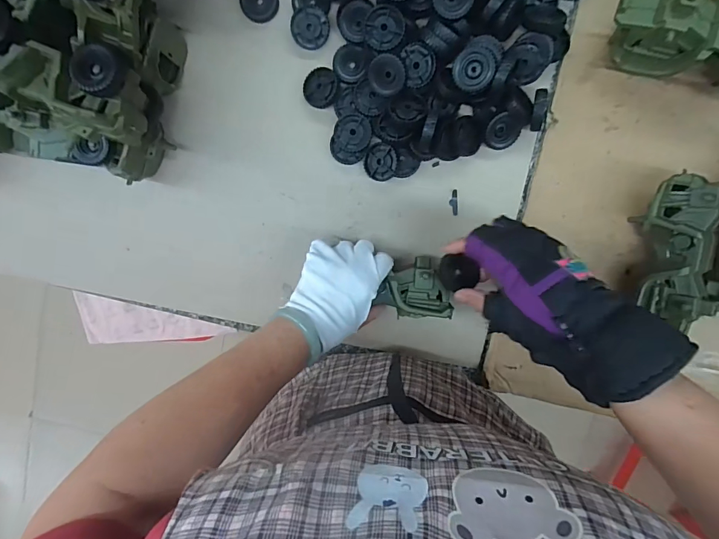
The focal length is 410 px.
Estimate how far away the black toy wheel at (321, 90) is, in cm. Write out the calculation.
Edge pixels: (321, 66), (321, 109)
Real span ~ 5.0 cm
Span in the image = 109 - 66 = 43 px
Depth = focal length * real span / span in the image = 410 * 5.0 / 43 = 47.7 cm
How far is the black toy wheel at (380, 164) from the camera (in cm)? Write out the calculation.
Edge pixels: (380, 141), (380, 181)
Real span ~ 4.8 cm
Span in the image = 181 - 141 = 40 px
Depth = focal length * real span / span in the image = 410 * 4.8 / 40 = 49.2 cm
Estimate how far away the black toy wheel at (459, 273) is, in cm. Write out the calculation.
Edge pixels: (437, 273), (480, 273)
Real span ~ 4.7 cm
Span in the image = 480 - 437 = 43 px
Depth = focal length * real span / span in the image = 410 * 4.7 / 43 = 44.8 cm
